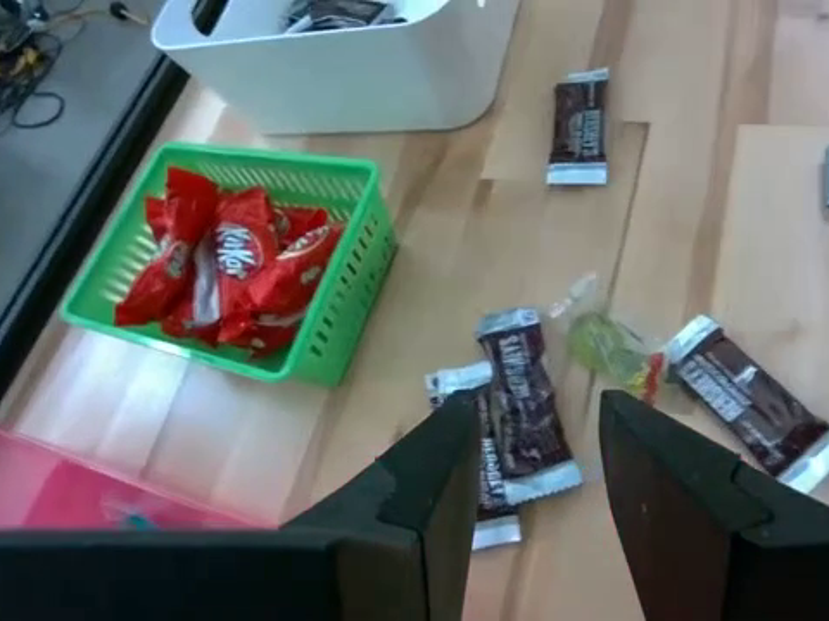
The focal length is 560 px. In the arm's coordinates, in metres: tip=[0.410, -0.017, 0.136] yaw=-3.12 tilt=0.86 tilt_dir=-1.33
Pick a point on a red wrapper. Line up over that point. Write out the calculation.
Red wrapper: pixel (158, 290)
Where the gripper would land: (600, 514)
Offset right in the image ≈ -0.210 m
Offset up in the image ≈ 0.111 m
Image right, in the arm's axes = (cos(yaw), sin(yaw)) = (cos(-3.12), sin(-3.12)) = (-1.000, -0.022)
Image up, in the arm's axes = (-sin(yaw), cos(yaw)) = (0.022, -1.000)
Move = offset right · image right + offset up · image up = -0.210 · (-1.000, -0.022) + 0.111 · (0.022, -1.000) = (0.212, -0.106) m
Target = tip + move = (0.410, -0.017) + (0.212, -0.106) = (0.622, -0.123) m
Length of the move = √(0.212² + (-0.106)²) = 0.237 m
Lined up before the move (within 0.02 m)? 0.237 ≥ 0.02, so no
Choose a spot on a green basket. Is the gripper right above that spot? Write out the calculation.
Green basket: pixel (306, 180)
Where the gripper would land: (600, 514)
Offset right in the image ≈ -0.131 m
Offset up in the image ≈ 0.162 m
Image right, in the arm's axes = (cos(yaw), sin(yaw)) = (cos(-3.12), sin(-3.12)) = (-1.000, -0.022)
Image up, in the arm's axes = (-sin(yaw), cos(yaw)) = (0.022, -1.000)
Move = offset right · image right + offset up · image up = -0.131 · (-1.000, -0.022) + 0.162 · (0.022, -1.000) = (0.135, -0.159) m
Target = tip + move = (0.410, -0.017) + (0.135, -0.159) = (0.545, -0.176) m
Length of the move = √(0.135² + (-0.159)²) = 0.209 m
Lined up (within 0.02 m)? 0.209 ≥ 0.02, so no
